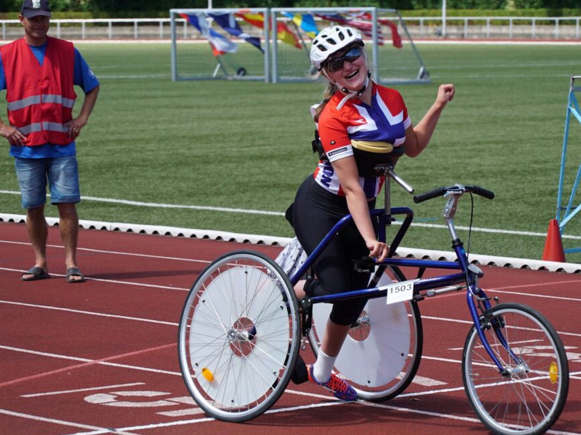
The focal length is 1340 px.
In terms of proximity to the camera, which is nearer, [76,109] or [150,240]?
[150,240]

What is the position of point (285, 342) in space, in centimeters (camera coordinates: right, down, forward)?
(-2, 55, 590)

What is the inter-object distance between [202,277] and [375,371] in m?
0.95

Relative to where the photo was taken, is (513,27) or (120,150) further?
(513,27)

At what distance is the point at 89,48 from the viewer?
6553cm

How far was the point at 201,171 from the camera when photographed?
674 inches

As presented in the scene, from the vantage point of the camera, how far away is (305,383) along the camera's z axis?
6.79 m

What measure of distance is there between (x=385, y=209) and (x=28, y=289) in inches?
164

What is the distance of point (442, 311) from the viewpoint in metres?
8.62

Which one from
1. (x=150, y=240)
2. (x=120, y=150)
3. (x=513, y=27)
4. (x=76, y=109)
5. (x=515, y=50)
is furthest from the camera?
(x=513, y=27)

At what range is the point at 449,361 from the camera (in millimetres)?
7184

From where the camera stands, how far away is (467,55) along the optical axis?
52.9m

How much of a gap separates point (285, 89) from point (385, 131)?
94.8 ft

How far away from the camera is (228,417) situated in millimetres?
5979

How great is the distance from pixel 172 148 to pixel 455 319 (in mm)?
12140

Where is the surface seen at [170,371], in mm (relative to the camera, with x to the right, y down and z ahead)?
(-623, 805, 6988)

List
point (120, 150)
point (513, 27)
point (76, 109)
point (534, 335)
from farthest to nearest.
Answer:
point (513, 27)
point (76, 109)
point (120, 150)
point (534, 335)

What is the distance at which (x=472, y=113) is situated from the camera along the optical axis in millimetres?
25682

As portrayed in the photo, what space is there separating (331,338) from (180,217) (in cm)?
732

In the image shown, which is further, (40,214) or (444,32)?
(444,32)

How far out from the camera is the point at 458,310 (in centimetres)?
864

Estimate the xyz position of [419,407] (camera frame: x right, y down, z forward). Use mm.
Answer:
(601, 891, 6262)

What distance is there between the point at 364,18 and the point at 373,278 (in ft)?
106
